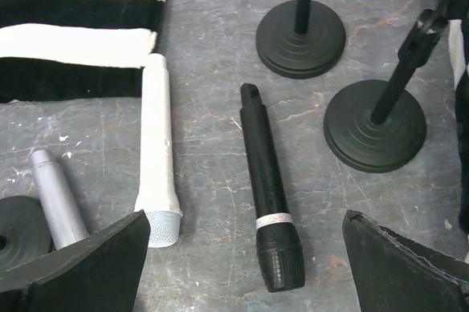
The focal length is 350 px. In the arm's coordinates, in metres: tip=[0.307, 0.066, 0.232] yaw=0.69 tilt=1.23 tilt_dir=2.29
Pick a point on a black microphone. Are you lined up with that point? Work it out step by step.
Black microphone: at (277, 240)
Where the gripper would land if lowered straight down: (262, 264)
Error right in the image: about 0.014 m
Error up in the image: about 0.021 m
Image right, in the arm's axes = (cos(yaw), sin(yaw)) = (cos(0.69), sin(0.69)) = (0.771, 0.637)
Image up, in the arm's axes = (-sin(yaw), cos(yaw)) = (-0.637, 0.771)
Move = error right * image right + error up * image up = 0.014 * (0.771, 0.637) + 0.021 * (-0.637, 0.771) = (-0.003, 0.025) m
Target = tip + move = (0.307, 0.066) + (-0.003, 0.025) = (0.304, 0.091) m
Distance to move = sqrt((-0.003)^2 + 0.025^2) = 0.025 m
Lined up (within 0.02 m)? 0.025 >= 0.02, so no
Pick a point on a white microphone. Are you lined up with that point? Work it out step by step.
White microphone: at (157, 201)
Where the gripper would land if lowered straight down: (262, 264)
Error right in the image: about -0.104 m
Error up in the image: about 0.059 m
Image right, in the arm's axes = (cos(yaw), sin(yaw)) = (cos(0.69), sin(0.69)) = (0.771, 0.637)
Image up, in the arm's axes = (-sin(yaw), cos(yaw)) = (-0.637, 0.771)
Move = error right * image right + error up * image up = -0.104 * (0.771, 0.637) + 0.059 * (-0.637, 0.771) = (-0.118, -0.021) m
Target = tip + move = (0.307, 0.066) + (-0.118, -0.021) = (0.189, 0.045) m
Distance to move = sqrt((-0.118)^2 + (-0.021)^2) = 0.120 m
Lined up (within 0.02 m)? 0.120 >= 0.02, so no
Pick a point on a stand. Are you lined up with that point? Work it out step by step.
Stand: at (301, 29)
Where the gripper would land if lowered straight down: (262, 264)
Error right in the image: about 0.049 m
Error up in the image: about 0.273 m
Image right, in the arm's axes = (cos(yaw), sin(yaw)) = (cos(0.69), sin(0.69)) = (0.771, 0.637)
Image up, in the arm's axes = (-sin(yaw), cos(yaw)) = (-0.637, 0.771)
Move = error right * image right + error up * image up = 0.049 * (0.771, 0.637) + 0.273 * (-0.637, 0.771) = (-0.136, 0.242) m
Target = tip + move = (0.307, 0.066) + (-0.136, 0.242) = (0.171, 0.308) m
Distance to move = sqrt((-0.136)^2 + 0.242^2) = 0.278 m
Lined up (within 0.02 m)? 0.278 >= 0.02, so no
